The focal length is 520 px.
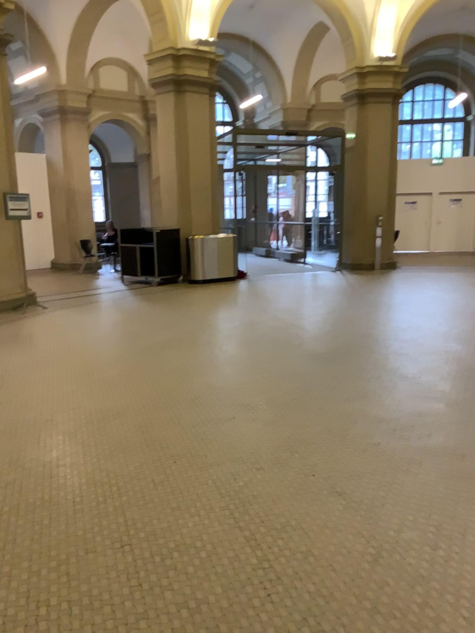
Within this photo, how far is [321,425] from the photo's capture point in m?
3.67

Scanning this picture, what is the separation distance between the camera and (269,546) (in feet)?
7.72

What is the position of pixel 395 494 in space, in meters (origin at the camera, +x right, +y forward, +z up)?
(0.83, 2.76, -0.95)

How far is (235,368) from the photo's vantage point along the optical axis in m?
4.97

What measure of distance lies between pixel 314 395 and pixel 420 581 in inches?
85.5

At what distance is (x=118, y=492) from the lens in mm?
2824

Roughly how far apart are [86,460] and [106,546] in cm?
90

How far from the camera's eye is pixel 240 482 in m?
2.92

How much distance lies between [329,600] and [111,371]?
11.0 ft

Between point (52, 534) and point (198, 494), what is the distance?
743 millimetres

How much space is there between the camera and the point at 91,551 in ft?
7.68

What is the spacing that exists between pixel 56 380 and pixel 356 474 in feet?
9.40

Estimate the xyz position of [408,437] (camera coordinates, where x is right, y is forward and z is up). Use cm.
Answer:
(112, 344, -81)

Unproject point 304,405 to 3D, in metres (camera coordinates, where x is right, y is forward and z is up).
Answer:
(0.51, 4.05, -0.70)

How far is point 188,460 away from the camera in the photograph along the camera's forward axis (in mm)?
3188

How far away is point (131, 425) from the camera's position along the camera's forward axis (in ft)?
12.2

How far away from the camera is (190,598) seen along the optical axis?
2049 millimetres
